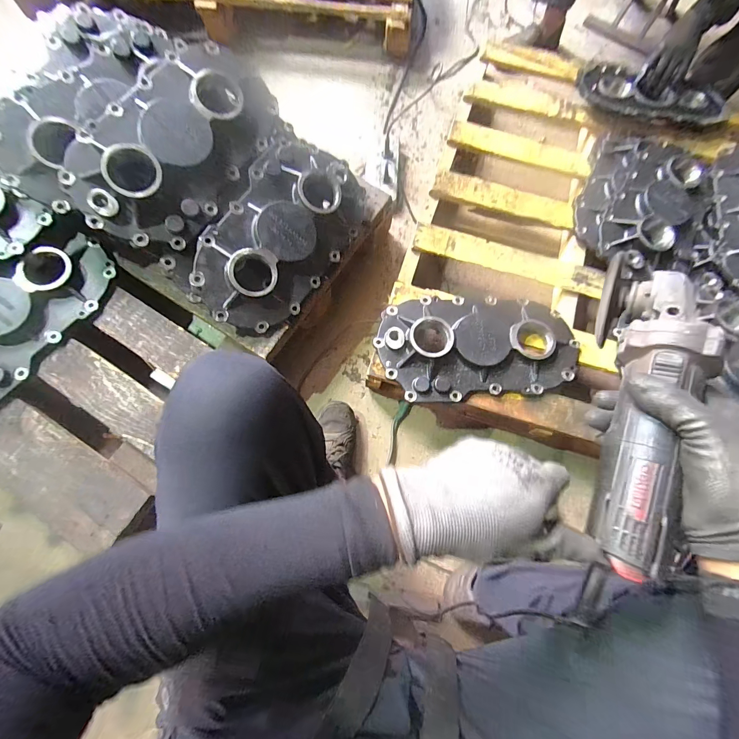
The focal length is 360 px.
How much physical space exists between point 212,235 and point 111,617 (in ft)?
2.02

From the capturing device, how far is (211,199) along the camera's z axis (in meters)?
0.66

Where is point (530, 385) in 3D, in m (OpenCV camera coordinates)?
(0.321, 0.031, 0.716)

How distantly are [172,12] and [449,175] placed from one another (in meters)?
1.02

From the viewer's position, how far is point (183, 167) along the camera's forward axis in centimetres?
62.1

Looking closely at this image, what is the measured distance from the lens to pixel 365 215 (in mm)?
777

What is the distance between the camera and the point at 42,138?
0.58 meters

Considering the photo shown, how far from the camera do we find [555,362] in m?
0.72

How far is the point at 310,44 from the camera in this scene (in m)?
1.16

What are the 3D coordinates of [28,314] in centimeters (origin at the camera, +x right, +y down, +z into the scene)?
(-63.4, -10.2, 66.7)

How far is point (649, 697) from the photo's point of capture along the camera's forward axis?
0.977 ft

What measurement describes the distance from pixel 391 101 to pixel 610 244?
762mm

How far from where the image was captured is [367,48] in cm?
117.9

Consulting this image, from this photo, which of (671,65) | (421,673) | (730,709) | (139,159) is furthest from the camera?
(671,65)

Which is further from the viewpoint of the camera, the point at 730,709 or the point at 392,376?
the point at 392,376

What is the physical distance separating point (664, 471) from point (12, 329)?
0.97 meters

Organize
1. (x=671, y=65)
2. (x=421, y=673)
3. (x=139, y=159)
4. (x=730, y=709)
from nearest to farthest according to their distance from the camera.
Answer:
(x=730, y=709) < (x=421, y=673) < (x=139, y=159) < (x=671, y=65)

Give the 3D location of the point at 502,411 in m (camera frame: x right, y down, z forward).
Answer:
(0.264, 0.084, 0.713)

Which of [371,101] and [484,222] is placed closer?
[484,222]

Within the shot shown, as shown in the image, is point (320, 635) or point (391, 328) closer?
point (320, 635)

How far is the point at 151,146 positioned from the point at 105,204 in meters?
0.12

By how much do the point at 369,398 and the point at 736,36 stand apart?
1.34 metres

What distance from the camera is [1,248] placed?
65.1 centimetres
